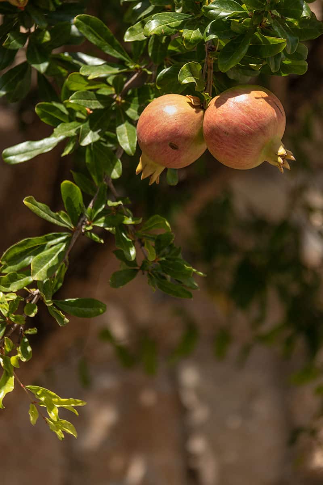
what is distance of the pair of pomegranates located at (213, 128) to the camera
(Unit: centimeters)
72.0
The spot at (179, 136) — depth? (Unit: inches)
29.0
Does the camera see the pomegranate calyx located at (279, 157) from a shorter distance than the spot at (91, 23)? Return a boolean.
True
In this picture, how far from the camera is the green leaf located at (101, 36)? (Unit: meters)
0.881
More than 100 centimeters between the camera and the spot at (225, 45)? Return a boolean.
False
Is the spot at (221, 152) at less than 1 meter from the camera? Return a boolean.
True
